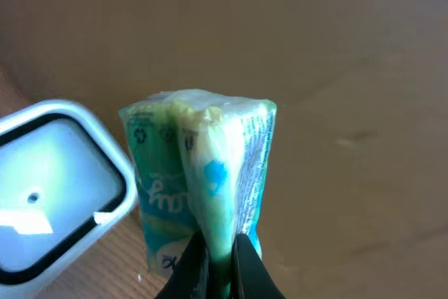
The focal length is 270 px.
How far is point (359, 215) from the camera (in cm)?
21.0
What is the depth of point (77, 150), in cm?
16.7
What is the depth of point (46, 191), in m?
0.15
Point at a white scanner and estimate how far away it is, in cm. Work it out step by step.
Location: (15, 134)
Edges: (51, 100), (51, 281)
Size in the image = 281 - 100 = 181 px
Real size ≈ 10.4 cm
Depth = focal length * real size / size in the image = 270 * 10.4 / 181 = 15.5 cm
